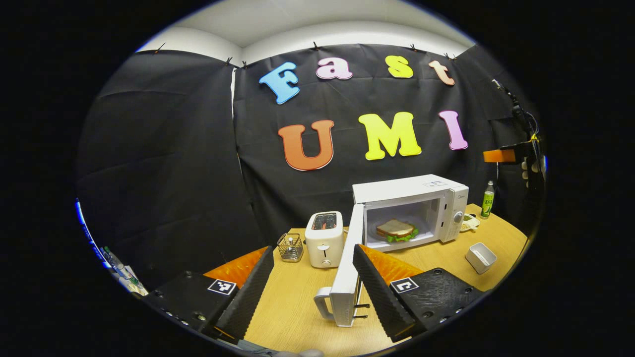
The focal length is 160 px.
- shallower of the spot at (272, 224) and the spot at (370, 245): the spot at (370, 245)
- shallower of the spot at (308, 298) and the spot at (252, 164): the spot at (308, 298)
- closer to camera (the spot at (416, 153) vs the spot at (316, 268)): the spot at (316, 268)
- the spot at (372, 156) range from camera: 81 centimetres
- distance between the spot at (372, 156) and the spot at (272, 224): 72 centimetres
- the spot at (252, 164) ↔ the spot at (416, 153) distance: 93 centimetres
